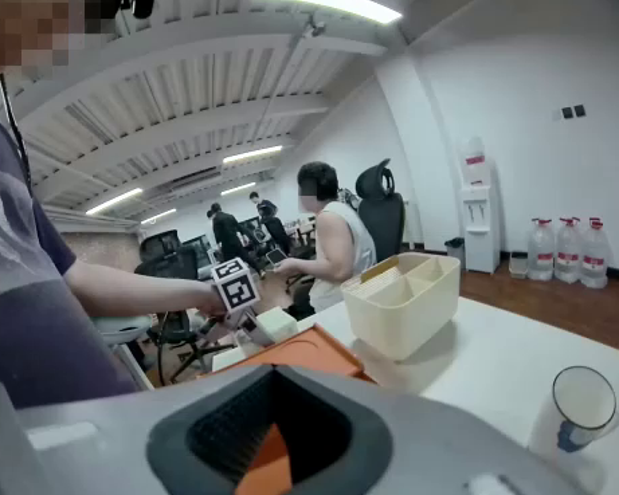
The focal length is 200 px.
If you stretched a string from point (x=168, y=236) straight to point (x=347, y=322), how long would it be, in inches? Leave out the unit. 56.7
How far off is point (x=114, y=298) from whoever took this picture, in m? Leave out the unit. 0.243
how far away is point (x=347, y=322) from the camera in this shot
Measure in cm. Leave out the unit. 50.4
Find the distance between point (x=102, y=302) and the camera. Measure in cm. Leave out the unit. 22.8
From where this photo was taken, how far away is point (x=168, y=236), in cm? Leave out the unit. 131.4
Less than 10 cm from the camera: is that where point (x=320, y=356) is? No.
